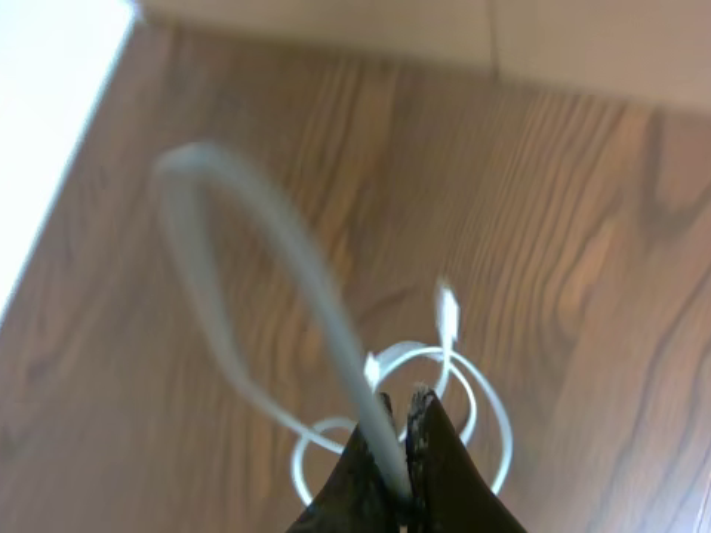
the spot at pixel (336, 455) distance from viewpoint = 376 millimetres
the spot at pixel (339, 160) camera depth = 428 millimetres
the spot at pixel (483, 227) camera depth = 370 millimetres
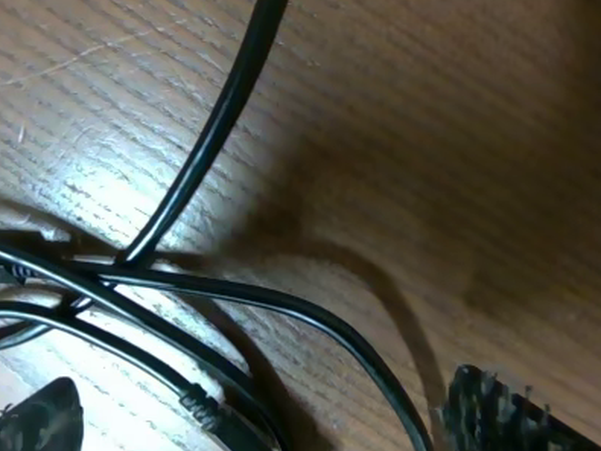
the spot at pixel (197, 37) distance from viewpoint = 106 millimetres
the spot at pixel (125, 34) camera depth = 106 millimetres
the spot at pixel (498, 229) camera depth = 115 millimetres
